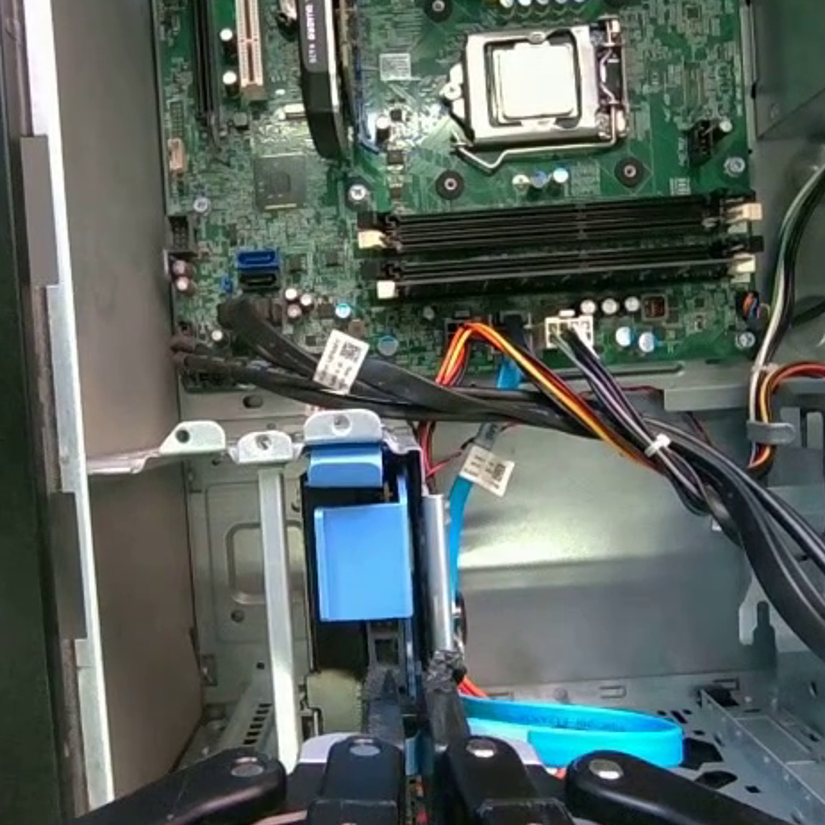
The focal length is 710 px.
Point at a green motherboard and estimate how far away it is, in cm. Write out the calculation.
Pixel: (250, 186)
Endpoints: (168, 181), (749, 181)
Apparent span = 749 − 168 = 581 px
Actual span ≈ 24.5 cm
Depth = focal length × actual span ÷ apparent span = 710 × 24.5 ÷ 581 = 29.9 cm
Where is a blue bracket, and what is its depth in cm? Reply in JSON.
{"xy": [361, 541], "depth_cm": 16.1}
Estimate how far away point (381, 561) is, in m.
0.161
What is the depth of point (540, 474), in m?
0.319
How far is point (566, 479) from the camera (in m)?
0.319
